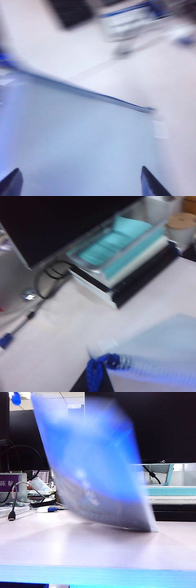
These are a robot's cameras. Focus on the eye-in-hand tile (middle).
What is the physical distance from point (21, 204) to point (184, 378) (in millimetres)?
430

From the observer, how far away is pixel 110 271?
0.479m

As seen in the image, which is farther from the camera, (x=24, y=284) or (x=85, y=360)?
(x=24, y=284)

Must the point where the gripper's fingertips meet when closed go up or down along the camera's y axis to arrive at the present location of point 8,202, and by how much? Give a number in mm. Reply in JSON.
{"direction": "up", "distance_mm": 194}

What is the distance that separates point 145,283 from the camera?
53.0 cm

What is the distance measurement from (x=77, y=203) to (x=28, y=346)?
1.201 feet

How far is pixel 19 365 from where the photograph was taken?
1.507ft

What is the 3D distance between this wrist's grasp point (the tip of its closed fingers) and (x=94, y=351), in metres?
0.350

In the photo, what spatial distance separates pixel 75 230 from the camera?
1.421 ft

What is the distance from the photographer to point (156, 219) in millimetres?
706

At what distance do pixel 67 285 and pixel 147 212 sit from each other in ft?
1.404

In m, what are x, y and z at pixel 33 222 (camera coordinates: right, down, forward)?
(-0.123, -0.138, 0.369)

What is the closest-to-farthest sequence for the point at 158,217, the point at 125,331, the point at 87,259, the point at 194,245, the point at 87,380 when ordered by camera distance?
the point at 87,380 → the point at 125,331 → the point at 87,259 → the point at 194,245 → the point at 158,217

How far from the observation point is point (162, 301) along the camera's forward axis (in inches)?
19.03

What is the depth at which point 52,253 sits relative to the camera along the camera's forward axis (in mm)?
421

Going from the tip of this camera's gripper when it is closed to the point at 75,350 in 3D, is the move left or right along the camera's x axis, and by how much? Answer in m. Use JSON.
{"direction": "left", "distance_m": 0.053}

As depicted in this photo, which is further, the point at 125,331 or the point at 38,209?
the point at 125,331

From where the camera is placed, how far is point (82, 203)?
0.415 meters

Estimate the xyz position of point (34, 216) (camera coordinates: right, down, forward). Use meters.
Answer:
(-0.119, -0.147, 0.365)

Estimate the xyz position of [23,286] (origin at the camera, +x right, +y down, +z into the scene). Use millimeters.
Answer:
(-230, -22, 604)

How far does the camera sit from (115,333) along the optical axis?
1.478 ft

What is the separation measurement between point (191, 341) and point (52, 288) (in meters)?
0.438

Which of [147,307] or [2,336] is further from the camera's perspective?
[2,336]

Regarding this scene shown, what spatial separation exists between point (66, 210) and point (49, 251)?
3.68 inches

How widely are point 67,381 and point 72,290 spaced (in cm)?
28.2

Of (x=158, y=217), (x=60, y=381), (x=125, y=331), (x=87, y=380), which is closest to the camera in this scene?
(x=87, y=380)

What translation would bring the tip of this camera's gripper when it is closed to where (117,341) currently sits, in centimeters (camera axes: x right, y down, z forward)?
(4.8, 7.4, 33.9)
